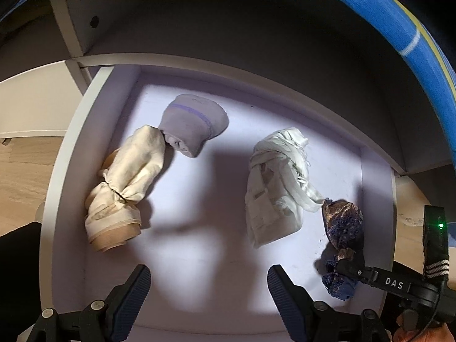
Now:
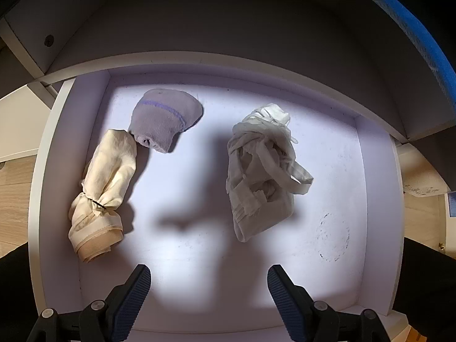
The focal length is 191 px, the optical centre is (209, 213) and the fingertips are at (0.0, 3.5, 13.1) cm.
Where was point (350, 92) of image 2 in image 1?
[361, 125]
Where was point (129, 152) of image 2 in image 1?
[159, 150]
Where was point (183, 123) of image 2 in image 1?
[212, 132]
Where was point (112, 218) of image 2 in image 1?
[134, 212]
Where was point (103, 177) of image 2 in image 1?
[130, 171]
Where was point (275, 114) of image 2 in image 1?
[296, 138]
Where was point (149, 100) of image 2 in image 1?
[183, 104]
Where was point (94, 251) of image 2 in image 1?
[112, 242]
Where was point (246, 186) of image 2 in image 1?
[267, 198]
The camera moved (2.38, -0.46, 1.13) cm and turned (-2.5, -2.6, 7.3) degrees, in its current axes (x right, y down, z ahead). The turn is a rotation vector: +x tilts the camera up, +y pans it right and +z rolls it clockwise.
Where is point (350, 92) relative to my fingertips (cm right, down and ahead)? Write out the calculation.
Match in image 1: (361, 125)
Lens distortion: too large to triangulate
Depth by eye ≈ 14.3 cm
Right of the camera ≈ 16.8 cm
Down from the camera ≈ -14.4 cm
Offset = (right, down, depth) − fingertips = (16.8, -14.4, 14.3) − (0.0, 3.5, 13.1) = (16.8, -17.9, 1.2) cm
Between the fingers? no
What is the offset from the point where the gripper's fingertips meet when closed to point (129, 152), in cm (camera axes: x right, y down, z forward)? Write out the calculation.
Match in image 1: (159, 150)
Lens distortion: too large to triangulate
Depth by eye ≈ 15.6 cm
Right of the camera ≈ -7.2 cm
Down from the camera ≈ -5.6 cm
Offset = (right, down, depth) − fingertips = (-7.2, -5.6, 15.6) − (0.0, 3.5, 13.1) = (-7.2, -9.1, 2.5) cm
Between the fingers? no
